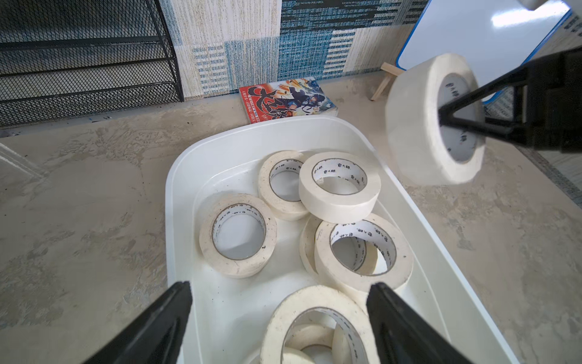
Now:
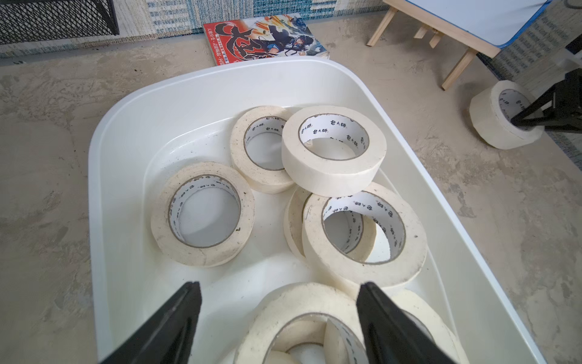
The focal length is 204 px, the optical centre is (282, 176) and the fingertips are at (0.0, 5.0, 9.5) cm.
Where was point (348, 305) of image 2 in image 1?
[348, 304]
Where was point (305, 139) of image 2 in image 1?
[317, 178]
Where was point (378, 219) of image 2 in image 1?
[377, 244]
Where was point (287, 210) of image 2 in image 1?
[303, 234]
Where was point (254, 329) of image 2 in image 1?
[275, 320]
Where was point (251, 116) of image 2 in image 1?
[275, 159]
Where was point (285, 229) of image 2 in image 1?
[301, 250]
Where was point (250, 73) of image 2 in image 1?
[274, 129]
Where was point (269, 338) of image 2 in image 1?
[286, 326]
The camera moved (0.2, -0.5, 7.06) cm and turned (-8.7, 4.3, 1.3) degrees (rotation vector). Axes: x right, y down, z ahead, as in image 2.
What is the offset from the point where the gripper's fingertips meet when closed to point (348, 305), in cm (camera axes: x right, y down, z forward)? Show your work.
Match in image 1: (348, 304)
Lens distortion: small
With the camera's turn undone = (348, 304) rotated by (8.7, -4.3, -1.3) degrees = (329, 261)
Shift in y = 261 − 305 = -44 px
Pixels from centre = 261 − 176 = 85 px
Depth = (focal length × move down − pixels from centre × move ahead) / shift = (204 × (-0.5) − 85 × 7.06) / (-44) = (-102 − 600.1) / (-44) = -702.1 / (-44) = 16.0 cm
Right of the camera ≈ 5.2 cm
Down from the camera ≈ 9.5 cm
From the fingertips = (right, down, depth) − fingertips = (5.2, 9.5, 16.0) − (0.0, 5.0, 9.5) = (5.2, 4.5, 6.5) cm
If I closed now, would that point be between the fingertips? no
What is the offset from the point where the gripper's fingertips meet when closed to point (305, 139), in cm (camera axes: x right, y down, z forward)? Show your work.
Match in image 1: (317, 178)
Lens distortion: small
With the camera's turn undone = (317, 178) rotated by (8.7, -4.3, -1.3) degrees = (301, 146)
Shift in y = 146 − 139 = 7 px, too small to triangulate
Depth ≈ 25.4 cm
Right of the camera ≈ 2.9 cm
Down from the camera ≈ -4.3 cm
From the fingertips = (right, down, depth) − fingertips = (2.9, -4.3, 25.4) − (0.0, 5.0, 9.5) = (2.9, -9.3, 15.9) cm
If I closed now, would that point be between the fingertips? no
